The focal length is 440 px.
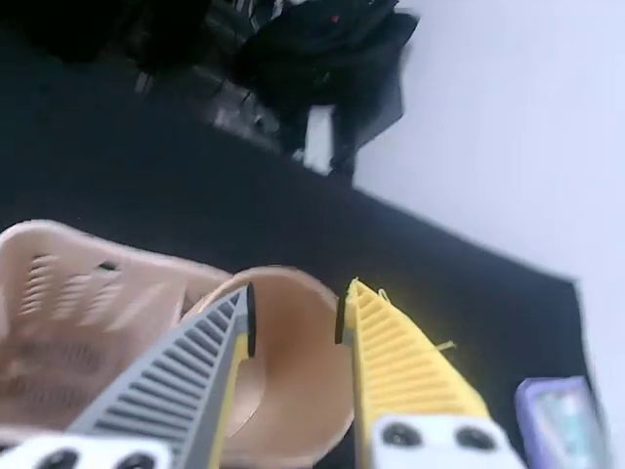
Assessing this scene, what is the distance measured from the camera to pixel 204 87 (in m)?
1.11

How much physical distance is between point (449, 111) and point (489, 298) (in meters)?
0.48

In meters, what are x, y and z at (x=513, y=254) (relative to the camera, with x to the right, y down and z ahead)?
(0.347, 0.042, 0.732)

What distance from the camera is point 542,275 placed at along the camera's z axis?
653 millimetres

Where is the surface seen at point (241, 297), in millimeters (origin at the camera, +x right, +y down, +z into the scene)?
(-16, 19, 120)

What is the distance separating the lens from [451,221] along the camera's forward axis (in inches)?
33.36

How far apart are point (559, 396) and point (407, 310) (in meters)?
0.23

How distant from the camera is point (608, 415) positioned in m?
0.59

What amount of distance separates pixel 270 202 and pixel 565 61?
1.936 feet

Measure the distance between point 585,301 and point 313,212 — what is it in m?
0.44

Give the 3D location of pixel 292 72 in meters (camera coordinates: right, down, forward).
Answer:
(-0.023, -0.380, 1.085)

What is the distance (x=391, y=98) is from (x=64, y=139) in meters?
0.82

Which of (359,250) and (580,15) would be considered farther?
(580,15)

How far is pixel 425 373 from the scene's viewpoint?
9.3 cm

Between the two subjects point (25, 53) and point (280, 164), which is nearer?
point (25, 53)

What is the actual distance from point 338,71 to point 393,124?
0.586 ft

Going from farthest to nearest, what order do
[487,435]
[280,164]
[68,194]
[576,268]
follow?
[576,268], [280,164], [68,194], [487,435]

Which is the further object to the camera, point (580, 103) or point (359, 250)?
point (580, 103)

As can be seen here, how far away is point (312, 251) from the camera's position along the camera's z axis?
450 millimetres

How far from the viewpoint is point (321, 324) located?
0.678 feet

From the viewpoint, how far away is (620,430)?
576 millimetres

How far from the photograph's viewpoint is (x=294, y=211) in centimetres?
46.0

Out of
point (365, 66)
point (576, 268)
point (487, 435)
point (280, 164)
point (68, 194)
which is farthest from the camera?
point (365, 66)
